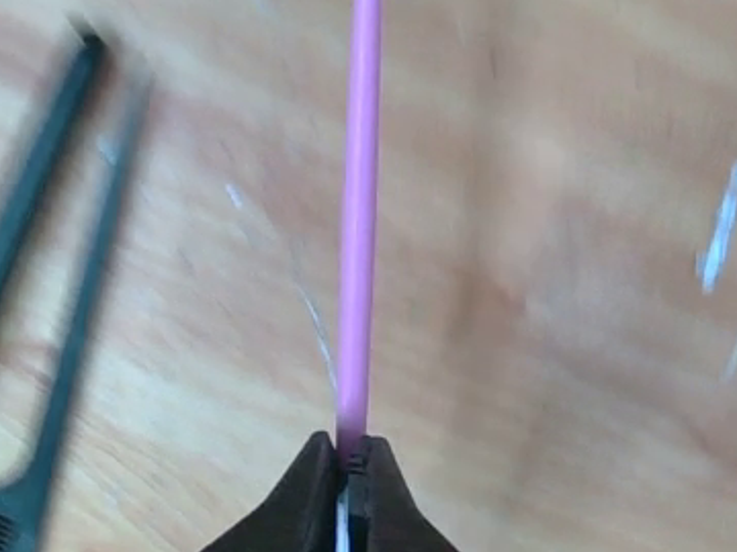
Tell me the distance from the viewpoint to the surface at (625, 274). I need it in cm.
Approximately 18.8 centimeters
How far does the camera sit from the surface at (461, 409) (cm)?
Approximately 19.8 centimeters
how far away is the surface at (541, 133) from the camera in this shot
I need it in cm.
Approximately 18.5 centimeters
